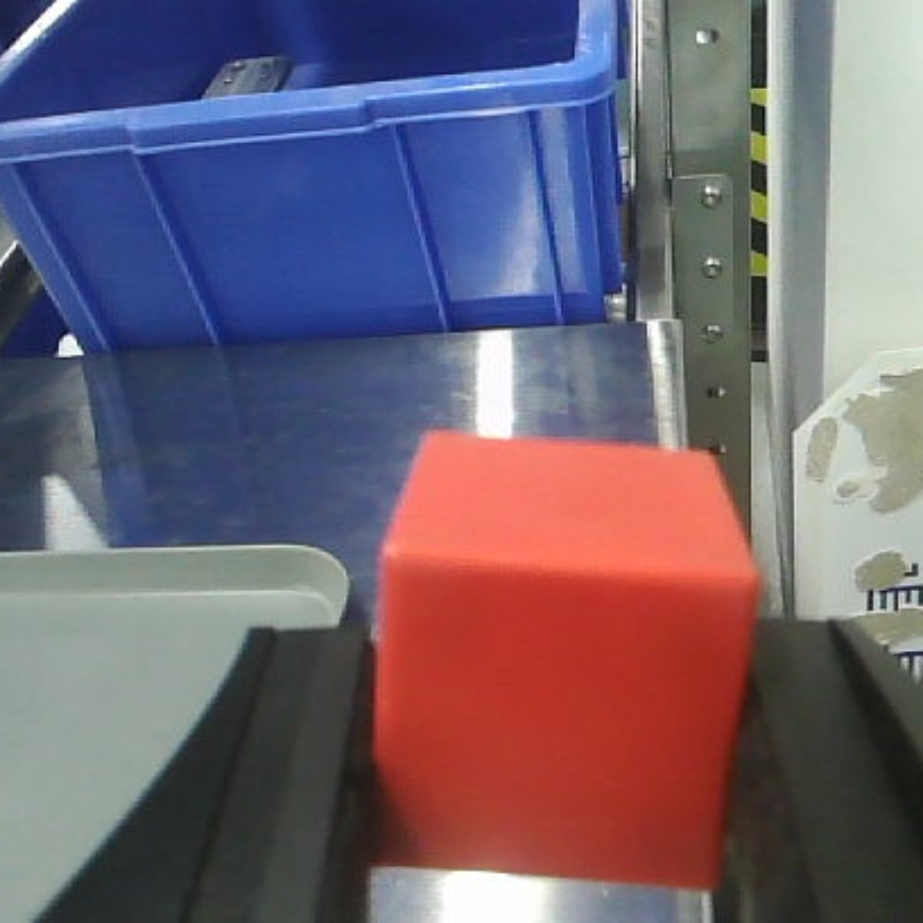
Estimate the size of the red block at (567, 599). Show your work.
True size ≈ 4.4 cm
Edge pixels: (546, 873), (580, 442)
Size in the image = √((580 - 546)² + (873 - 442)²) = 432 px
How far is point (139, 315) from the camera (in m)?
0.63
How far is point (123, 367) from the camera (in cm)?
61.4
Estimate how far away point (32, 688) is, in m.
0.41
